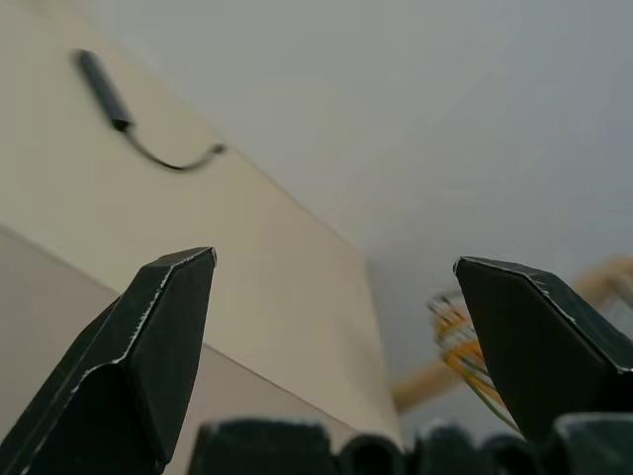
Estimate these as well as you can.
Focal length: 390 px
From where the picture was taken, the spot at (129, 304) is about 7 centimetres away.
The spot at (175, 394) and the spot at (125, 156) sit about 39 centimetres from each other.
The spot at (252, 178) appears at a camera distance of 65 centimetres.
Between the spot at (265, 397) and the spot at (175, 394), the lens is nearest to the spot at (175, 394).
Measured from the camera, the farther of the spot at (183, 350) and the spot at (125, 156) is the spot at (125, 156).
